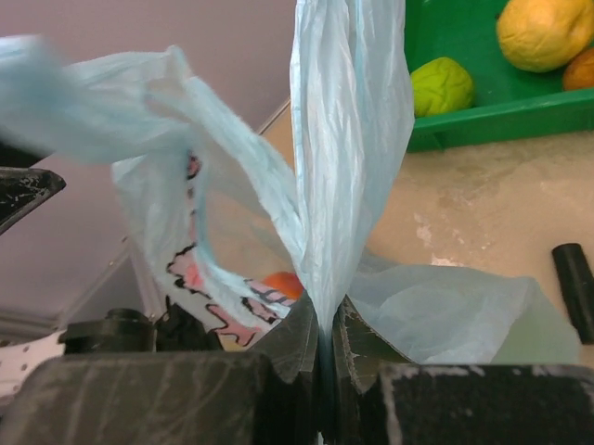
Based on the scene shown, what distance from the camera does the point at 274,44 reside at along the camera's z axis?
578mm

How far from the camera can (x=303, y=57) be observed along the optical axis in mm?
121

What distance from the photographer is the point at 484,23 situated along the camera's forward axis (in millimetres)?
425

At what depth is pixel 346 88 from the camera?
0.381 ft

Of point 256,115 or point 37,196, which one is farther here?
point 256,115

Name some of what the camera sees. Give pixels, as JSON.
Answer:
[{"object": "orange fruit", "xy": [284, 283]}]

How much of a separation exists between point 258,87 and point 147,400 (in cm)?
61.7

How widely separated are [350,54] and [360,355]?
8.7cm

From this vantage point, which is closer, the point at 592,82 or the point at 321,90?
the point at 321,90

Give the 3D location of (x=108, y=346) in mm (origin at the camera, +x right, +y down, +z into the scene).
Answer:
(-169, 111, 374)

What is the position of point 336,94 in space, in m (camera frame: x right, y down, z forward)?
(0.012, -0.037, 0.116)

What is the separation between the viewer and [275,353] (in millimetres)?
83

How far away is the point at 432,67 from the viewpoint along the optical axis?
36.5 centimetres

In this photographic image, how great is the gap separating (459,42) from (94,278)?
65.8 centimetres

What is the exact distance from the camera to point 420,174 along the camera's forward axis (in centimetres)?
40.5

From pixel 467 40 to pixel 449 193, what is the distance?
0.608 feet

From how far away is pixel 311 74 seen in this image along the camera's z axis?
0.119m

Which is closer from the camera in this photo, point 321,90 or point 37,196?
point 321,90
